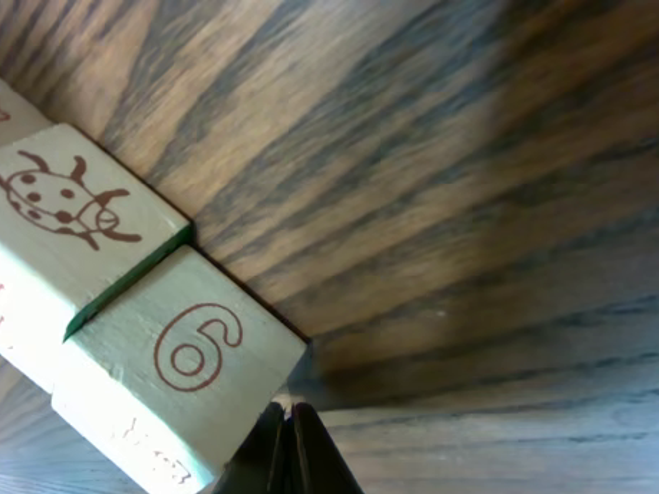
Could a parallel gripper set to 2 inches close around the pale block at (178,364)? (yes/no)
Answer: Yes
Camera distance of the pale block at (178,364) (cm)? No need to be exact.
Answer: It's 8 centimetres away.
